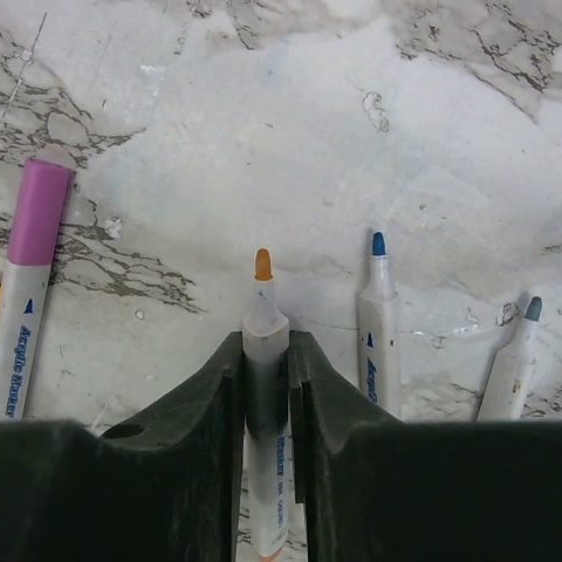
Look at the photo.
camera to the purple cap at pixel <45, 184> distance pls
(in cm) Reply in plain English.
Along the camera's viewing axis, the purple cap at pixel <45, 184> is 13.1 centimeters out.
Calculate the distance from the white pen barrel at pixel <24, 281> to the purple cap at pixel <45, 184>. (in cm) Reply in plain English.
The Euclidean distance from the white pen barrel at pixel <24, 281> to the purple cap at pixel <45, 184> measures 3.0 centimeters.
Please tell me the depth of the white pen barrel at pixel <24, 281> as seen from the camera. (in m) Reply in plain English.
The white pen barrel at pixel <24, 281> appears at a camera distance of 0.136 meters.
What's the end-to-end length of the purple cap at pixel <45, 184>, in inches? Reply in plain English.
The physical length of the purple cap at pixel <45, 184> comes to roughly 1.2 inches.
